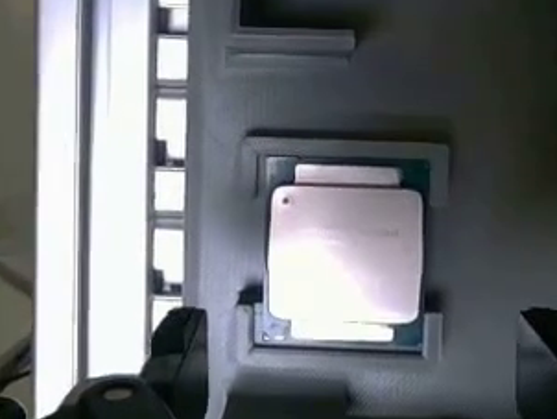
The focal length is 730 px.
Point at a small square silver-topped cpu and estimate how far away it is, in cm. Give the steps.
Location: (343, 242)
Edge pixels: (267, 251), (422, 256)
Span in the image = √((422 − 267)² + (256 − 251)²) = 155 px
True span ≈ 4.1 cm
Depth = focal length × true span / span in the image = 730 × 4.1 / 155 = 19.3 cm
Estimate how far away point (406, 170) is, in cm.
19.7
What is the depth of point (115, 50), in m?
0.218
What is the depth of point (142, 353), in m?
0.220
